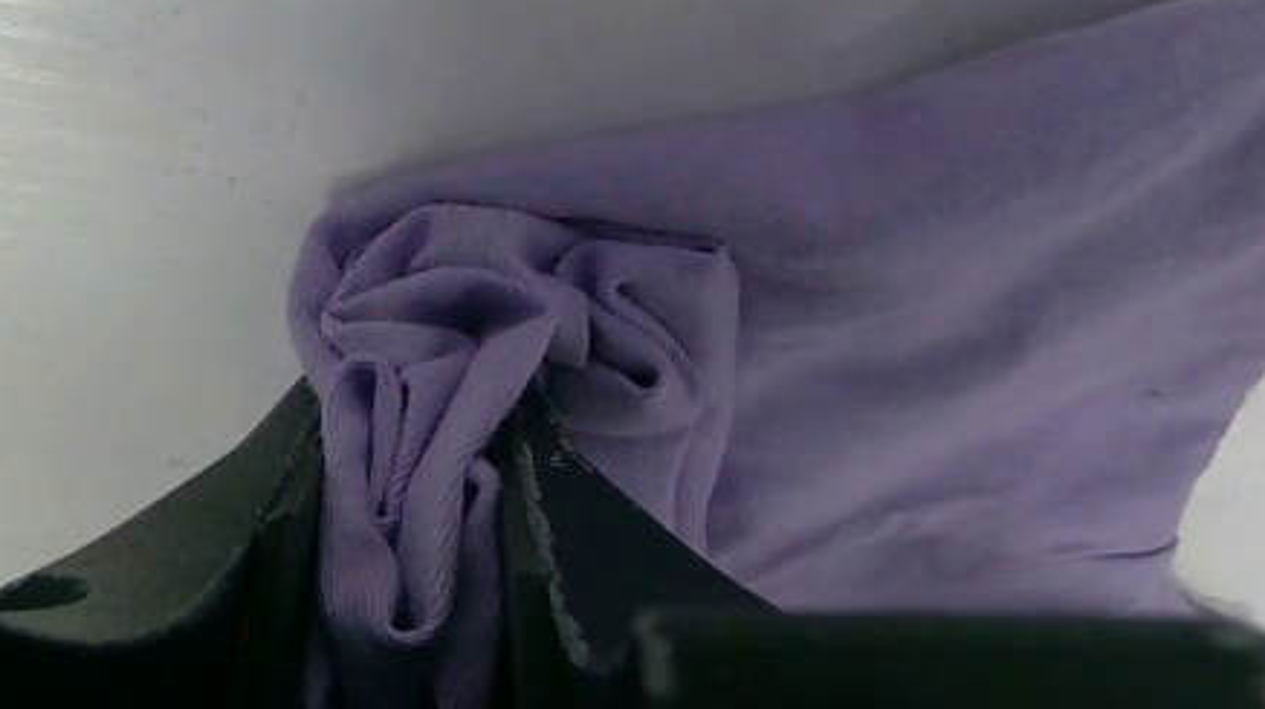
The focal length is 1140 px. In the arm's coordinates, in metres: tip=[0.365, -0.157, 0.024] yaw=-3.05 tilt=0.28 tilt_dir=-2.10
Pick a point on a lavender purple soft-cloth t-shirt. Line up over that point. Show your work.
Lavender purple soft-cloth t-shirt: at (916, 345)
Going straight down, the gripper lands at: (431, 388)
Offset right in the image: about 0.069 m
Offset up in the image: about -0.002 m
Image right, in the arm's axes = (cos(yaw), sin(yaw)) = (cos(-3.05), sin(-3.05)) = (-0.996, -0.091)
Image up, in the arm's axes = (-sin(yaw), cos(yaw)) = (0.091, -0.996)
Move = offset right * image right + offset up * image up = 0.069 * (-0.996, -0.091) + (-0.002) * (0.091, -0.996) = (-0.069, -0.004) m
Goal = tip + move = (0.365, -0.157) + (-0.069, -0.004) = (0.296, -0.161) m
Distance to move = sqrt((-0.069)^2 + (-0.004)^2) = 0.069 m
Already lined up (within 0.02 m)? 0.069 >= 0.02, so no
